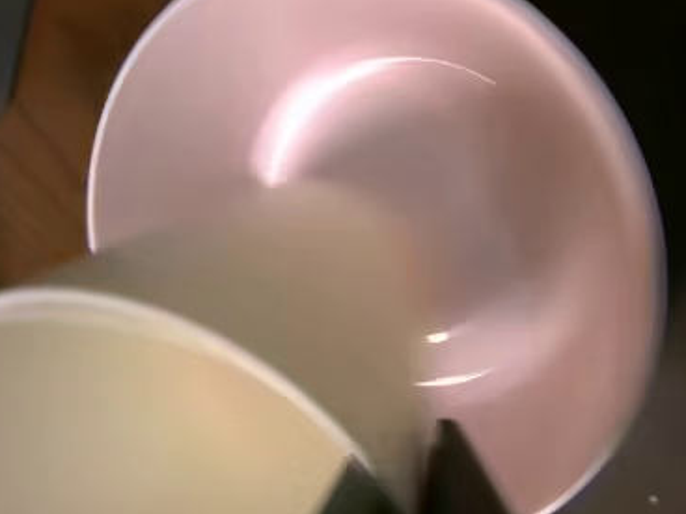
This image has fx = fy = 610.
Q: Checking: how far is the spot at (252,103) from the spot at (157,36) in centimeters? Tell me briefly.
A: Best guess: 2.8 cm.
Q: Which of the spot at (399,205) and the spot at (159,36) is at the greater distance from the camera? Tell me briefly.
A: The spot at (399,205).
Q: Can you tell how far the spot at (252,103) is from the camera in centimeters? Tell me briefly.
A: Maybe 14.3 cm.
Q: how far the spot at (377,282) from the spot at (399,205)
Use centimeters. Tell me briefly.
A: 2.1 cm
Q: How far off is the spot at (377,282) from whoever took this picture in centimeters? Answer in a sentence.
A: Its depth is about 14.0 cm.
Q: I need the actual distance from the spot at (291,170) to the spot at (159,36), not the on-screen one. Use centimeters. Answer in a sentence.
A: My estimate is 4.6 cm.
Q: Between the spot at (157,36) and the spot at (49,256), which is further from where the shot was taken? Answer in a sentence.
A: I think the spot at (49,256).
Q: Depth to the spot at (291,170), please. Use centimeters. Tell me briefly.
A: 15.5 cm from the camera.
